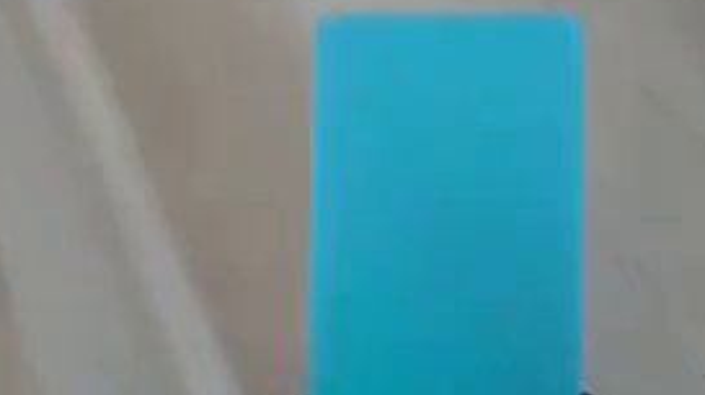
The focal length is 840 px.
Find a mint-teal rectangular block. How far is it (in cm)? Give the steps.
Location: (445, 112)
Endpoints: (312, 286), (580, 289)
Size in pixels = √((580 - 312)² + (289 - 286)²) = 268 px
Physical size ≈ 3.0 cm
Depth = focal length · physical size / size in pixels = 840 · 3.0 / 268 = 9.4 cm
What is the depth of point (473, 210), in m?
0.095
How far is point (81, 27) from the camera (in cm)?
19.7
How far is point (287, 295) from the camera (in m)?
0.179
